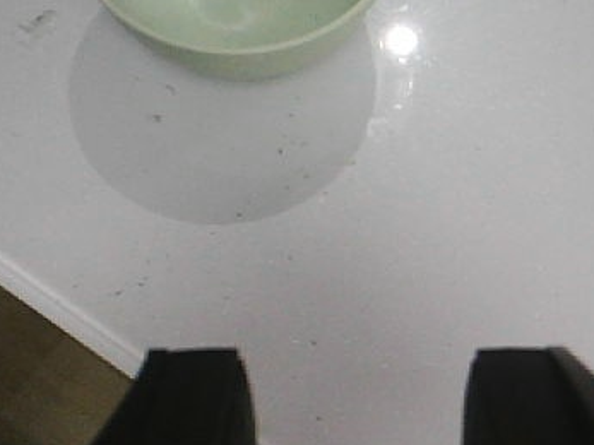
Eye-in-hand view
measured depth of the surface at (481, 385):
4.0 in
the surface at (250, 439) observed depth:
4.5 in
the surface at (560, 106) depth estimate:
14.7 in
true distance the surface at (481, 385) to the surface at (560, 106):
11.6 in
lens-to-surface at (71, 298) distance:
13.6 in
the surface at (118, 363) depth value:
13.3 in
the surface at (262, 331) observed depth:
13.4 in
